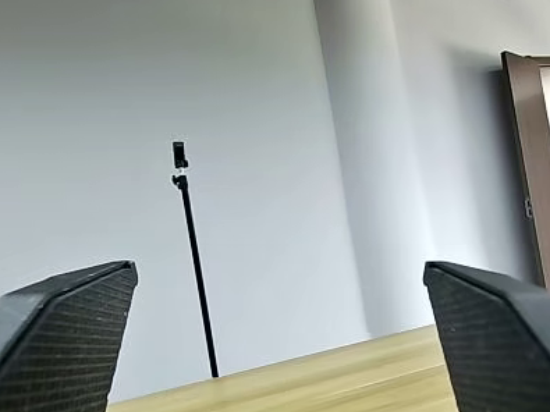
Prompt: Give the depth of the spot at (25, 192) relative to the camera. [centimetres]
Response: 199.1

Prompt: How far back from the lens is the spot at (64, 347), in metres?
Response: 0.070

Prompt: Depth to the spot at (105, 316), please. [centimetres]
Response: 8.5

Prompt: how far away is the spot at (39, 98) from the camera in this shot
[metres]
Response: 2.096

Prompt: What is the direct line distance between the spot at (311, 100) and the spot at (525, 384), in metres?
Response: 2.504

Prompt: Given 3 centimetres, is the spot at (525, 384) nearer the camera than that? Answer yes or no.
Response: no

